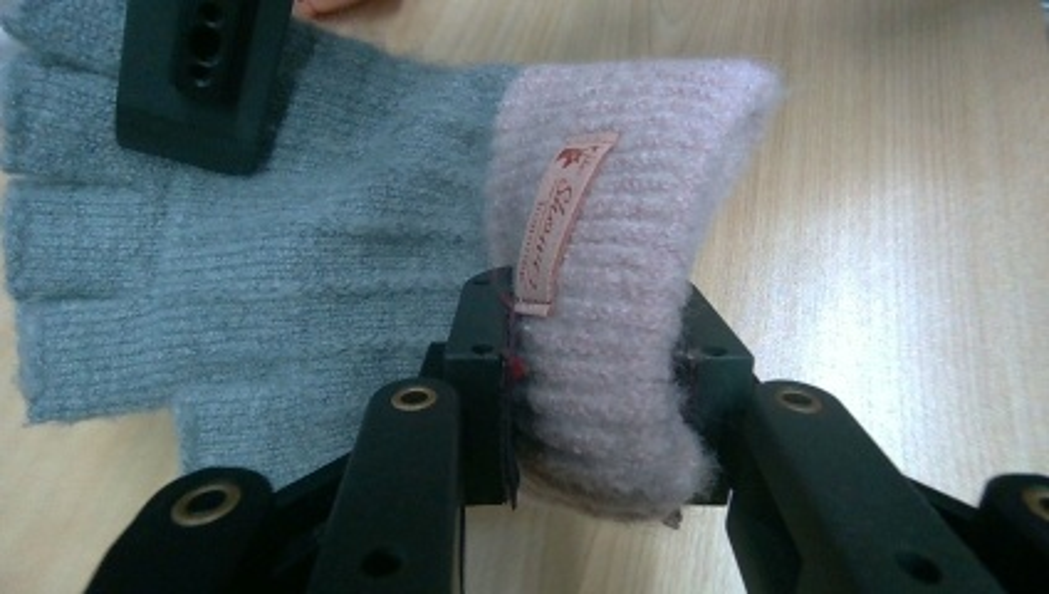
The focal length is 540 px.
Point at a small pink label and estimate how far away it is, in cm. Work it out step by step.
Location: (562, 216)
Opposite edges: (520, 313), (589, 133)
Size in pixels = √((589 - 520)² + (313 - 133)²) = 193 px
Physical size ≈ 3.5 cm
Distance from the camera = focal length · physical size / size in pixels = 540 · 3.5 / 193 = 9.8 cm
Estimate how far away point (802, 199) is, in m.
0.176
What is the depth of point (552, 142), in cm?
10.5
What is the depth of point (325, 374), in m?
0.131
